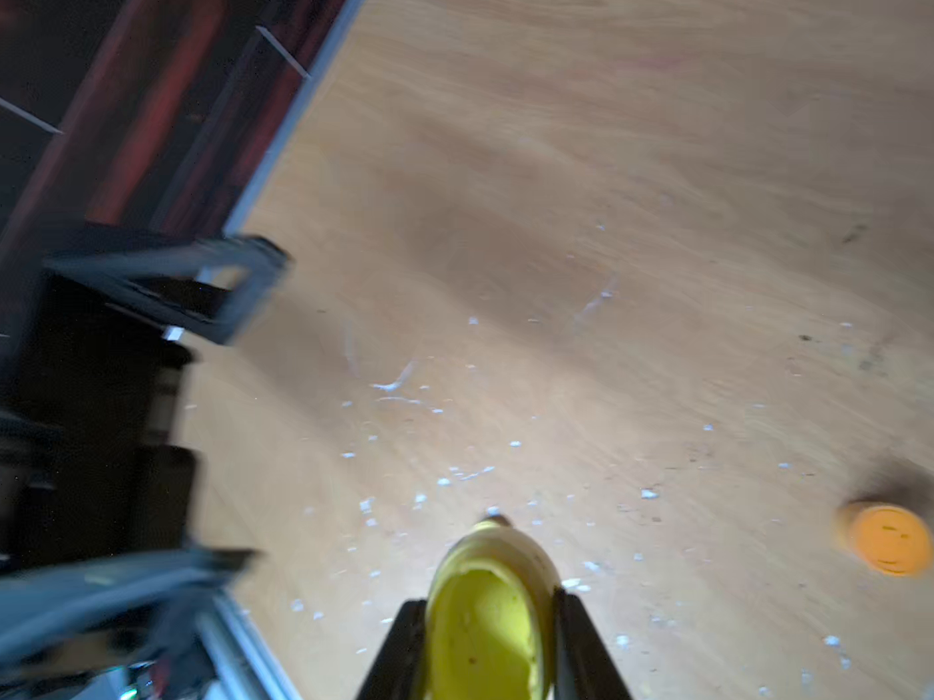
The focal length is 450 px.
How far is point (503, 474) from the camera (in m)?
0.352
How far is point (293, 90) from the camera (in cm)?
63.0
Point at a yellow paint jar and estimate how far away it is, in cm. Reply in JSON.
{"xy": [488, 642], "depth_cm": 8.6}
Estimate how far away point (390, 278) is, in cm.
44.0
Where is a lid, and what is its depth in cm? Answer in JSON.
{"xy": [891, 542], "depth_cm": 22.1}
